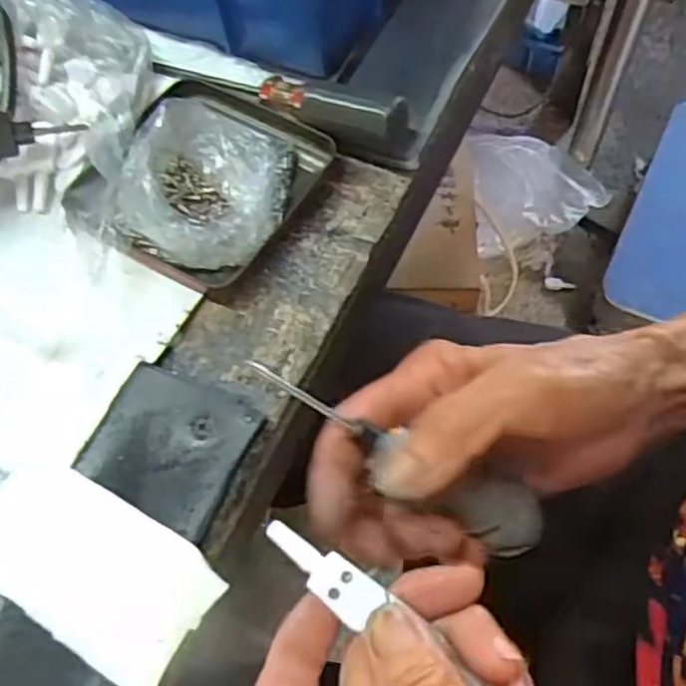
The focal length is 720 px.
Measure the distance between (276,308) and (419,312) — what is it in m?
0.113

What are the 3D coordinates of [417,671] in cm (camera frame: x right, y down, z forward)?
(2.0, 8.8, 19.2)

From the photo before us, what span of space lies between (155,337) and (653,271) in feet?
2.660

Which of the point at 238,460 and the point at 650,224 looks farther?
the point at 650,224

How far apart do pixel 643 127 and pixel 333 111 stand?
3.690 feet

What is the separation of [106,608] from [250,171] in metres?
0.188

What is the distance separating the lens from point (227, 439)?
26.6 cm

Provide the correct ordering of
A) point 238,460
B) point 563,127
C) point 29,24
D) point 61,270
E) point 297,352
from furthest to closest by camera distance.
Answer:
1. point 563,127
2. point 29,24
3. point 61,270
4. point 297,352
5. point 238,460

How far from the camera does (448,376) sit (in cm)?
25.1

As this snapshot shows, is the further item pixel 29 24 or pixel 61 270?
pixel 29 24

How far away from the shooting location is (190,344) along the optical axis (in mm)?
302

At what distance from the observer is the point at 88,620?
0.234m

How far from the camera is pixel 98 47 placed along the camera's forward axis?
1.216 ft

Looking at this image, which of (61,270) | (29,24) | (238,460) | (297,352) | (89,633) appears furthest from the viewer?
(29,24)

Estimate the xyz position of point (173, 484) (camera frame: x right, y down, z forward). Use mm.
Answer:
(-61, 51, 259)

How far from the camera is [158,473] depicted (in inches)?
10.31

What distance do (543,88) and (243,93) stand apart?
1.088 m

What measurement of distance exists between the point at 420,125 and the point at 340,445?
7.08 inches

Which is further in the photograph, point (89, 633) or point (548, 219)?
point (548, 219)

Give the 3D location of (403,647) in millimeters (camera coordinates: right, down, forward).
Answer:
(17, 85, 200)

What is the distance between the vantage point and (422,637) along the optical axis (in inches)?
7.93

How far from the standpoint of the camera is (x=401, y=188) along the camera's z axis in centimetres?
33.9

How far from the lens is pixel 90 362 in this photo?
299mm
